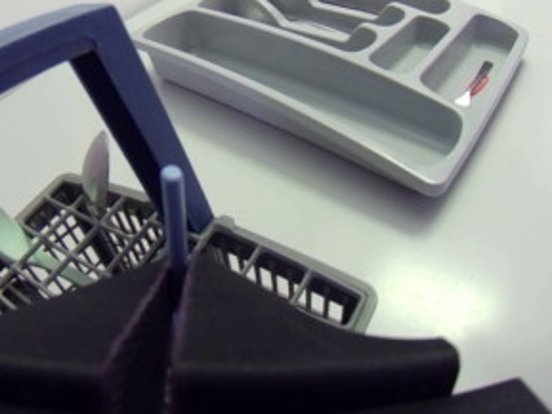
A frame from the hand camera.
Which is farther from the spot the photo was taken from, the spot at pixel x=258, y=92 or the pale green spoon located at x=0, y=224?
Answer:
the spot at pixel x=258, y=92
Which is farther from the spot the photo was taken from, the spot at pixel x=354, y=84 or the spot at pixel x=52, y=266?
Answer:
the spot at pixel x=354, y=84
Which is farther from the spot the photo was taken from, the spot at pixel x=339, y=6 or the spot at pixel x=90, y=56?
Answer:
the spot at pixel x=339, y=6
Which is farther from the spot the photo was taken from, the spot at pixel x=327, y=161 or the spot at pixel x=403, y=63?
Answer:
the spot at pixel x=403, y=63
How far is the pale green spoon located at x=0, y=224 away from the spot at pixel x=52, y=266?
Answer:
approximately 2.5 cm
how far is the spot at pixel x=90, y=56 from the spot at pixel x=258, y=92 in real life
Answer:
approximately 25.5 cm
From the spot at pixel x=403, y=63, how far is the spot at pixel x=327, y=161?
Answer:
approximately 15.3 cm
